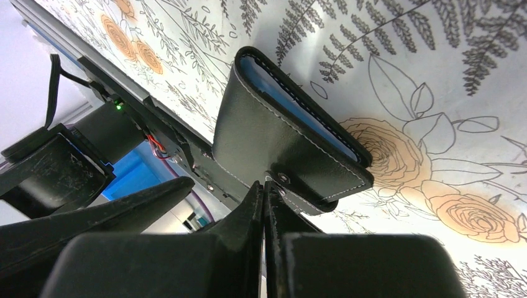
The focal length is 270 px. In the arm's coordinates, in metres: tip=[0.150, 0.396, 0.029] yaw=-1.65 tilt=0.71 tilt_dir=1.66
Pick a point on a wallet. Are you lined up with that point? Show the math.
Wallet: at (282, 144)
Going straight down, the gripper lands at: (290, 157)
Offset right in the image ≈ 0.004 m
Offset up in the image ≈ 0.035 m
Image right, in the arm's axes = (cos(yaw), sin(yaw)) = (cos(-1.65), sin(-1.65)) = (-0.079, -0.997)
Image up, in the arm's axes = (-sin(yaw), cos(yaw)) = (0.997, -0.079)
Move = offset right * image right + offset up * image up = 0.004 * (-0.079, -0.997) + 0.035 * (0.997, -0.079) = (0.035, -0.007) m
Target = tip + move = (0.150, 0.396) + (0.035, -0.007) = (0.185, 0.389) m
Length of the move = sqrt(0.035^2 + (-0.007)^2) = 0.036 m
Lined up (within 0.02 m)? 0.036 >= 0.02, so no
